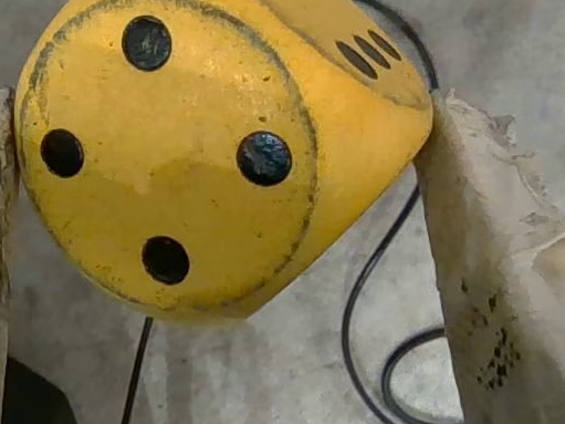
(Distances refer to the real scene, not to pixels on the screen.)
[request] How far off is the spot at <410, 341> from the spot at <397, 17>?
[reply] From the spot at <397, 17> to the spot at <410, 341> it is 24.8 cm.
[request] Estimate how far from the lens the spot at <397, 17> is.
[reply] As far as I can tell, the spot at <397, 17> is 50.4 cm from the camera.
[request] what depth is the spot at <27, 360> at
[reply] The camera sees the spot at <27, 360> at a depth of 56.0 cm.
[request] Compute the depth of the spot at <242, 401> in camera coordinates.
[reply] Looking through the camera, the spot at <242, 401> is about 59.1 cm away.
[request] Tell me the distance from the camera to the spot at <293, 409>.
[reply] The estimated depth of the spot at <293, 409> from the camera is 59.7 cm.
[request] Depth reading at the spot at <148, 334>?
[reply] The spot at <148, 334> has a depth from the camera of 56.5 cm.
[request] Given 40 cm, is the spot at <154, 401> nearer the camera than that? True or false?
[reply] False.
